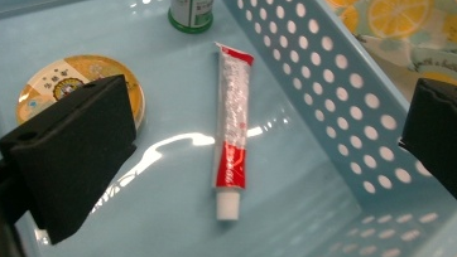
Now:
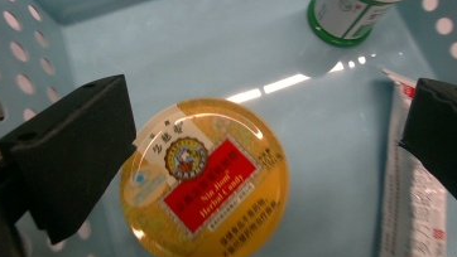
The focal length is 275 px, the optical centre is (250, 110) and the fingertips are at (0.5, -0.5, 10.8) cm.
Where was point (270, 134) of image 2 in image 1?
[129, 73]
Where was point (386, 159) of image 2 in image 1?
[218, 94]
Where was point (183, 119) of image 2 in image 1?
[68, 67]
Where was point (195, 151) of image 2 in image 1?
[75, 86]
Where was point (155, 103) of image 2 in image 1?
[48, 60]
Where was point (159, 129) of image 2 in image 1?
[50, 74]
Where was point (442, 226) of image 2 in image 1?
[244, 121]
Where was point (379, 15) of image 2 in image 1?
[204, 7]
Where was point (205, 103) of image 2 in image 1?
[84, 58]
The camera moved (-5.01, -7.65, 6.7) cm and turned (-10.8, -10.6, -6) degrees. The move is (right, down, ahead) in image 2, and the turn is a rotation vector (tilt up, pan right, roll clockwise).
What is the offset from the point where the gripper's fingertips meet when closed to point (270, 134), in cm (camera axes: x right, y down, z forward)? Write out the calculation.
Match in image 1: (129, 73)
Lens distortion: small
With the camera's turn undone = (129, 73) rotated by (10.8, 10.6, 6) degrees = (189, 12)
Disparity in y = 12 - 134 = -122 px
Pixels from centre = 12 - 110 = -98 px
Depth = (focal length * move down - pixels from centre * move ahead) / disparity = (275 * (-7.65) - (-98) * 6.7) / (-122) = (-2103.75 - (-656.6)) / (-122) = -1447.15 / (-122) = 11.9 cm
Right of the camera = (x - centre x) * depth / focal length = (270 - 250) * 11.9 / 275 = 0.9 cm
Down from the camera = (y - centre y) * depth / focal length = (134 - 110) * 11.9 / 275 = 1.0 cm
From the fingertips = (right, down, depth) - fingertips = (0.9, 1.0, 11.9) - (0.5, -0.5, 10.8) = (0.4, 1.5, 1.1) cm
Between the fingers? maybe
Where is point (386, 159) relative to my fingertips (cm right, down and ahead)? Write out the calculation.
Match in image 1: (218, 94)
Lens distortion: small
With the camera's turn undone = (218, 94) rotated by (10.8, 10.6, 6) degrees = (274, 40)
Disparity in y = 40 - 159 = -119 px
Pixels from centre = 40 - 110 = -70 px
Depth = (focal length * move down - pixels from centre * move ahead) / disparity = (275 * (-7.65) - (-70) * 6.7) / (-119) = (-2103.75 - (-469)) / (-119) = -1634.75 / (-119) = 13.7 cm
Right of the camera = (x - centre x) * depth / focal length = (386 - 250) * 13.7 / 275 = 6.8 cm
Down from the camera = (y - centre y) * depth / focal length = (159 - 110) * 13.7 / 275 = 2.4 cm
From the fingertips = (right, down, depth) - fingertips = (6.8, 2.4, 13.7) - (0.5, -0.5, 10.8) = (6.3, 2.9, 2.9) cm
Between the fingers? no
